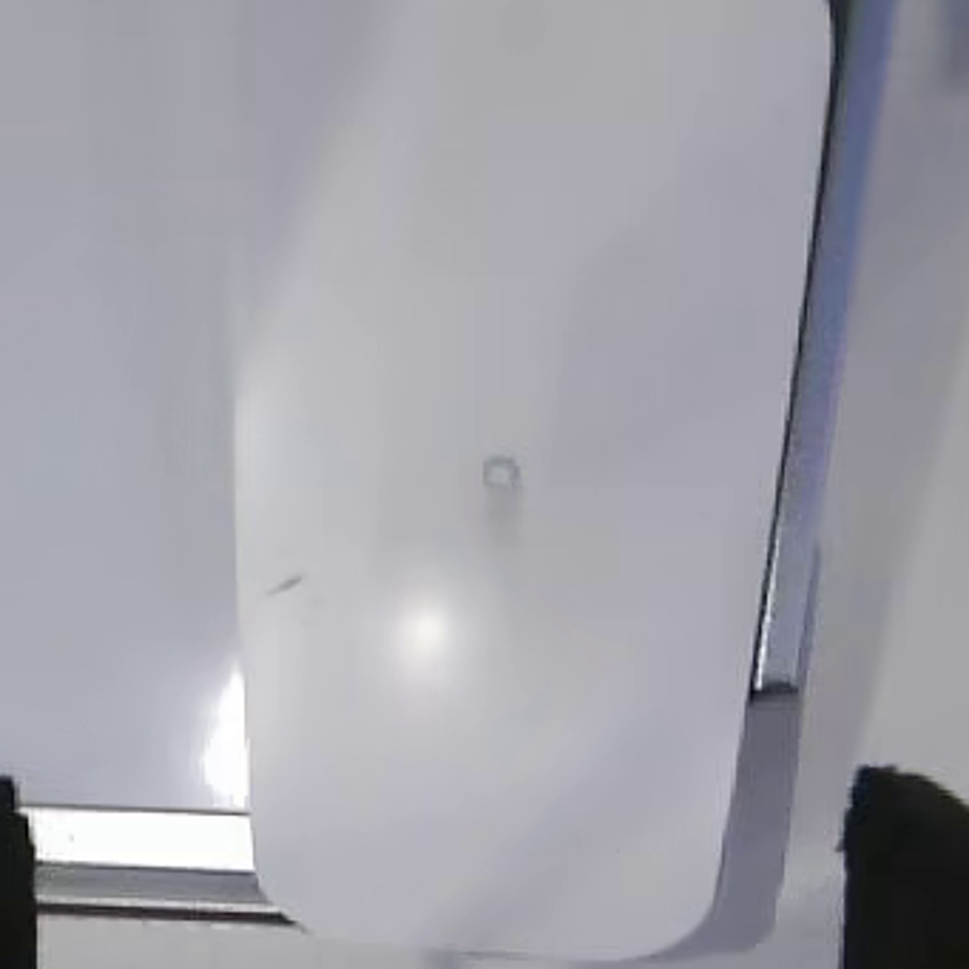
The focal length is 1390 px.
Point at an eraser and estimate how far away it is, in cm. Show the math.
Position in the image: (524, 456)
Opposite edges: (235, 398), (776, 472)
Size in the image = sqrt((776 - 235)^2 + (472 - 398)^2) = 546 px
Physical size ≈ 6.2 cm
Depth = focal length * physical size / size in the image = 1390 * 6.2 / 546 = 15.8 cm
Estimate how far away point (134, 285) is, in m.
0.19
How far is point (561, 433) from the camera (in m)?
0.16
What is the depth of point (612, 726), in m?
0.17
